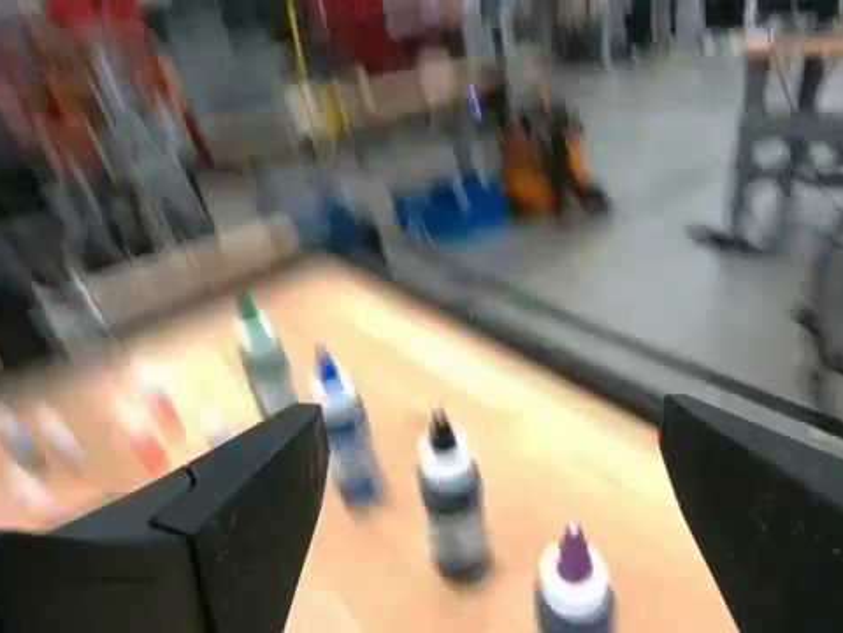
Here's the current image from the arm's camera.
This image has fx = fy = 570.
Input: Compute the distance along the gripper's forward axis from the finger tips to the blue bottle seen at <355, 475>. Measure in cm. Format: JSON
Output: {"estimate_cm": 23.8}
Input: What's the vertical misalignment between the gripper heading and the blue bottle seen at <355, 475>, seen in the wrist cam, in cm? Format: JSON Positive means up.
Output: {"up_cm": -18.5}
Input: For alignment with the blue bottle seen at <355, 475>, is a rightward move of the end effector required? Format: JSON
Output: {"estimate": false}
